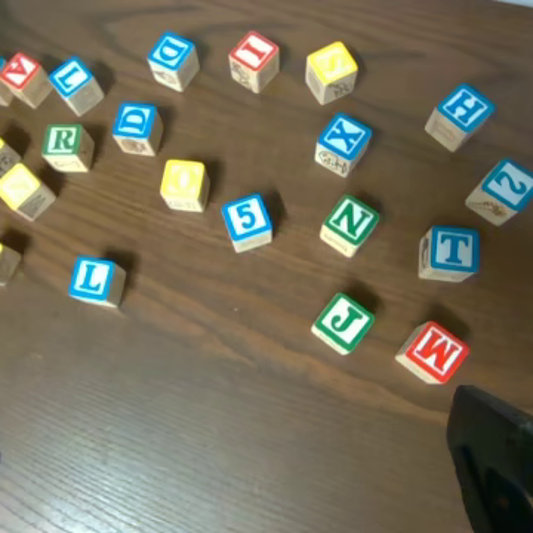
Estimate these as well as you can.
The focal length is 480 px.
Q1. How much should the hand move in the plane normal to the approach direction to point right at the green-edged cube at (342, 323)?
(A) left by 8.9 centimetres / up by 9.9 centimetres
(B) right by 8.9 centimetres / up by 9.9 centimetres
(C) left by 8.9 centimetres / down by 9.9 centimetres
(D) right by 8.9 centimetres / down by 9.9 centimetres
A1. D

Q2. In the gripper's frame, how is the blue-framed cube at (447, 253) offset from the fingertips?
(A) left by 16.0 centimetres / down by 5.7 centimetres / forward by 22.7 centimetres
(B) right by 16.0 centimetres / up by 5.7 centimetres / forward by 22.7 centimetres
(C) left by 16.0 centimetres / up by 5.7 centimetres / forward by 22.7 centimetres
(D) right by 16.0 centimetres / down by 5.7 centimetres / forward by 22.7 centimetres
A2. D

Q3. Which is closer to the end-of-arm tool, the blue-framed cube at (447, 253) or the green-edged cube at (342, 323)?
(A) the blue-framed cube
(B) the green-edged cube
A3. B

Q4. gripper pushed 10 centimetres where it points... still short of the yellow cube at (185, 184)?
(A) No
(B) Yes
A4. B

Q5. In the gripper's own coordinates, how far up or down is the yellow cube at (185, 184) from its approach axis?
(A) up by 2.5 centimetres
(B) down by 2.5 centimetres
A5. B

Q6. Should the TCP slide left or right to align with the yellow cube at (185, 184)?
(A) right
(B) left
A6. B

